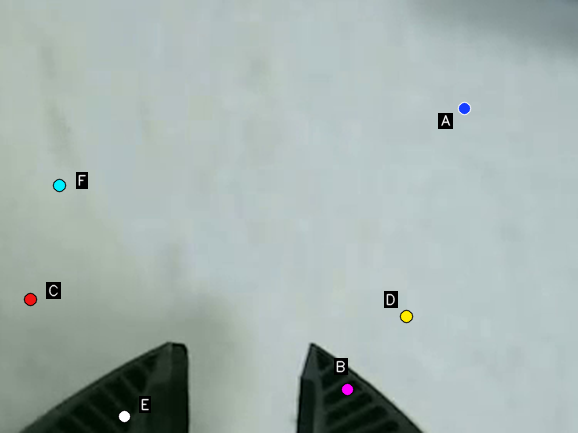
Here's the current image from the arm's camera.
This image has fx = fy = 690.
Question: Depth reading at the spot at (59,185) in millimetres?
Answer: 149 mm

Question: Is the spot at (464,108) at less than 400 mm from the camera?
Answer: yep

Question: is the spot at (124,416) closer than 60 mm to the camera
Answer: nope

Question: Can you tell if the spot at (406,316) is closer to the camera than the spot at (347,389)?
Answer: nope

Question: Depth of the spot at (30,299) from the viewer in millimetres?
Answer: 141 mm

